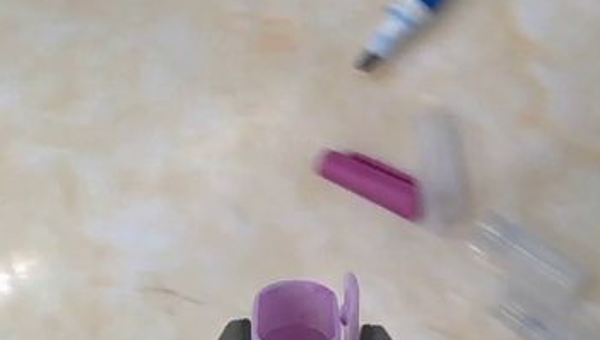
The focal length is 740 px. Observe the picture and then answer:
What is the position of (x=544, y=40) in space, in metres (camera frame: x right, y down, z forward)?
(0.086, -0.045, 0.260)

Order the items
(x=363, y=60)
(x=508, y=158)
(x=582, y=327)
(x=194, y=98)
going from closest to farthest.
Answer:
(x=582, y=327) < (x=508, y=158) < (x=363, y=60) < (x=194, y=98)

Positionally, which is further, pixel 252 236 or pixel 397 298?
pixel 252 236

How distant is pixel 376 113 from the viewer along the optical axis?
279mm

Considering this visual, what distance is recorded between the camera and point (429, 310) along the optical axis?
253mm

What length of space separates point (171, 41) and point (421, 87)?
0.114 meters

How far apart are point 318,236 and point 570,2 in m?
0.122

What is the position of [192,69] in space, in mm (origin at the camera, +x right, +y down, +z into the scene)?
(-44, -41, 317)

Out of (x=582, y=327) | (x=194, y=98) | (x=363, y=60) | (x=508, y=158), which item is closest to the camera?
(x=582, y=327)

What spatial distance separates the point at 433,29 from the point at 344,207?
0.073 metres

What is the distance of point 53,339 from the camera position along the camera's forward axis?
313 millimetres

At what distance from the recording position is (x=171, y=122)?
31.5 cm

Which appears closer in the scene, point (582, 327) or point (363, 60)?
point (582, 327)

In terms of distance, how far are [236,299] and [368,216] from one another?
0.199 ft

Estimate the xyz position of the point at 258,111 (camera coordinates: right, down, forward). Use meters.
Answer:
(-0.016, -0.022, 0.299)

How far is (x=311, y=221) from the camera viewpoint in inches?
10.97

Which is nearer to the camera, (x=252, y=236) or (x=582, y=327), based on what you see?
(x=582, y=327)

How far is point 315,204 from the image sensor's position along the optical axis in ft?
0.918

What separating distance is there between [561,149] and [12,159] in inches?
9.44

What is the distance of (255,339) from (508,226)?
0.155 m

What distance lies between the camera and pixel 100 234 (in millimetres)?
316

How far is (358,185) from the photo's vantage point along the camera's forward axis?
26.5 cm

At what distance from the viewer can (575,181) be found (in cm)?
24.4
